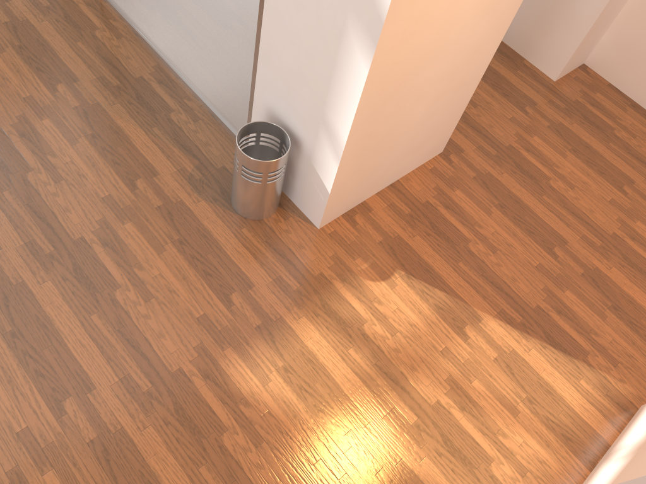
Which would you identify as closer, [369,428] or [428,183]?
[369,428]

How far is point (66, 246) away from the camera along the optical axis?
2556 mm

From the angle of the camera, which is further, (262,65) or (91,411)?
(262,65)

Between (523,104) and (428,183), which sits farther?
(523,104)

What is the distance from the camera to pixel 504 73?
389 centimetres

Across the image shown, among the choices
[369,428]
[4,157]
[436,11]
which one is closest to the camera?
[436,11]

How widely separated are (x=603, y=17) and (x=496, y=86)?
77 centimetres

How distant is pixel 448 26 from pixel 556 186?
61.6 inches

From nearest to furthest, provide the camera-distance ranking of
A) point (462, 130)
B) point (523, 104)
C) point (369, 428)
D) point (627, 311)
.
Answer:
1. point (369, 428)
2. point (627, 311)
3. point (462, 130)
4. point (523, 104)

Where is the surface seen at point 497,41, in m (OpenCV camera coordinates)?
(0.83, -0.96, 2.67)

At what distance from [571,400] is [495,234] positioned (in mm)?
936

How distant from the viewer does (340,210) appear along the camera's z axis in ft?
9.49

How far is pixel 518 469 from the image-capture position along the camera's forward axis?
2.38m

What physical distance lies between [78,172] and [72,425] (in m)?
1.26

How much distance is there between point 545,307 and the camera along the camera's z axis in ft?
9.41

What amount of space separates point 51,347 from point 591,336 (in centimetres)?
252

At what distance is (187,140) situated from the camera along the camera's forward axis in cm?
303

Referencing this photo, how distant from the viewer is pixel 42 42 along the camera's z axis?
10.6ft

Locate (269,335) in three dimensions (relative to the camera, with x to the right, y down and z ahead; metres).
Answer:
(-0.24, 0.42, 2.50)

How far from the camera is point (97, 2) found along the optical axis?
351cm

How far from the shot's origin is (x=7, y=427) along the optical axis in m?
2.11

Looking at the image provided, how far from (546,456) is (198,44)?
102 inches

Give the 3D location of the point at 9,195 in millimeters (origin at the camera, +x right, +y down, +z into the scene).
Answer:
(-1483, -222, 2648)
